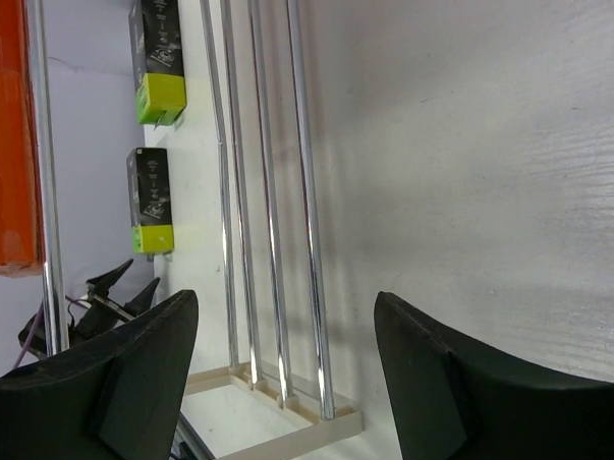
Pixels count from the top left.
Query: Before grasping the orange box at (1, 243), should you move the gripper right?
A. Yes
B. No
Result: B
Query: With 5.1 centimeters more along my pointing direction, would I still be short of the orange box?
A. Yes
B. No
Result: B
